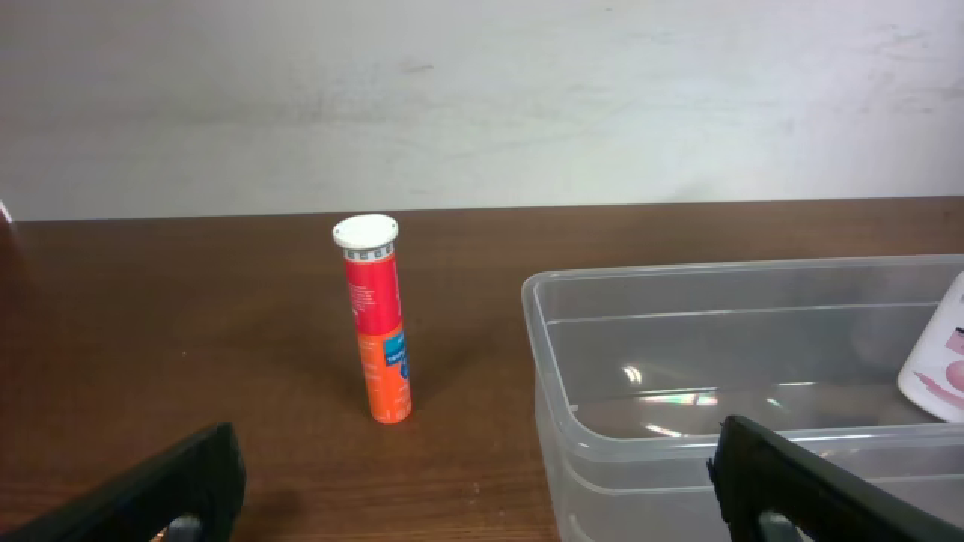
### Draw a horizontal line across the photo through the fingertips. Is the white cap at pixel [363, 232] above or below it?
In the photo, the white cap at pixel [363, 232] is above the fingertips.

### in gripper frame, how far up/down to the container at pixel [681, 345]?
It's 114 millimeters down in the gripper's frame.

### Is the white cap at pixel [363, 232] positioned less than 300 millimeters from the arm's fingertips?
Yes.

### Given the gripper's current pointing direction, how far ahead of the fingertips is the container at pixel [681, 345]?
Around 199 millimeters forward.

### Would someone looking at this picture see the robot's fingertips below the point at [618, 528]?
No.

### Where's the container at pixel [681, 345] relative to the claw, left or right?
Right, that's it.

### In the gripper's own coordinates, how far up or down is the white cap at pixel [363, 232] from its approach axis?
It's 24 millimeters down.

